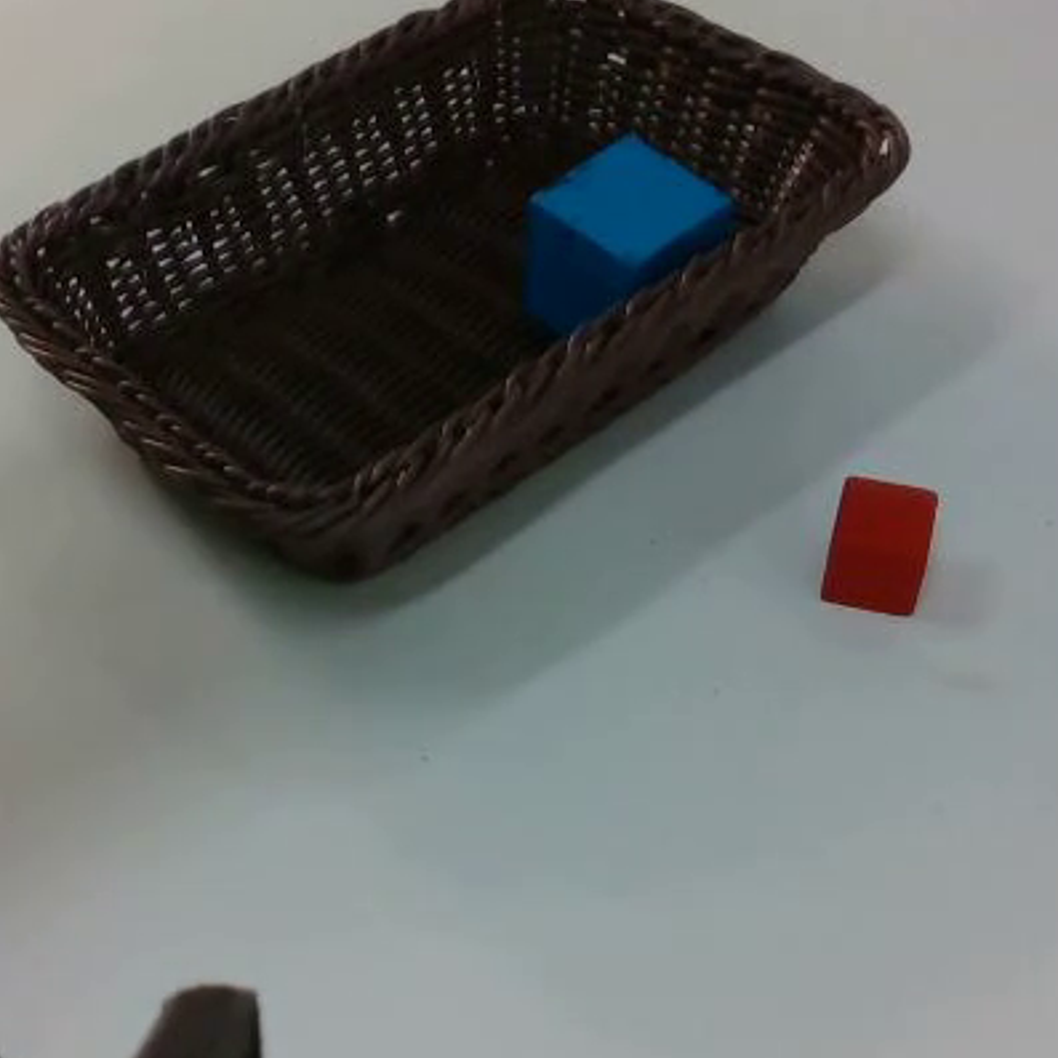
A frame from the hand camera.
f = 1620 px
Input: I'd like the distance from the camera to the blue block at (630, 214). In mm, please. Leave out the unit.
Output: 553
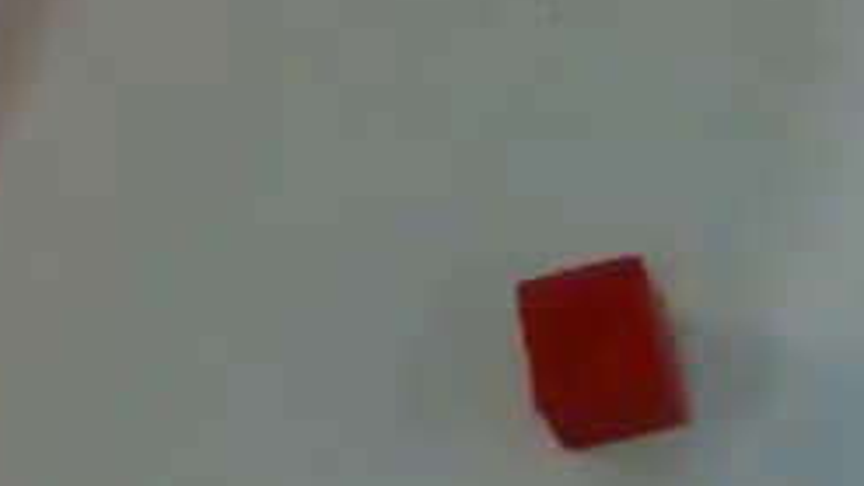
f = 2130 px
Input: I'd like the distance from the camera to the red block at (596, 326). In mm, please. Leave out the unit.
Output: 442
